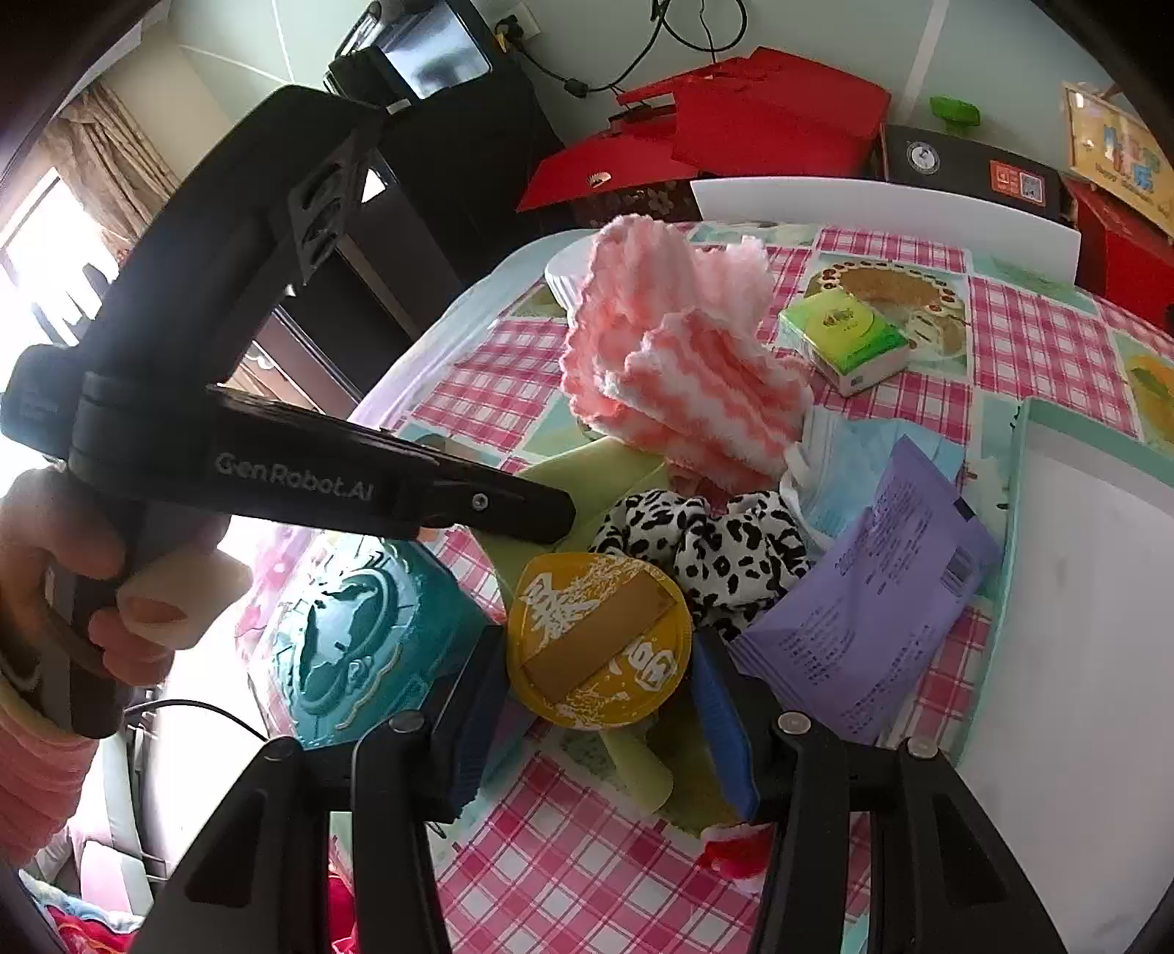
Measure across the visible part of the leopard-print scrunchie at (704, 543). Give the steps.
Actual size ≈ 5.5 cm
Opposite edges: (642, 491), (786, 592)
Size in pixels = √((786 - 642)² + (592 - 491)²) = 176 px
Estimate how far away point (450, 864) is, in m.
0.142
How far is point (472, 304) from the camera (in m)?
0.426
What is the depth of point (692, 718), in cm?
14.8
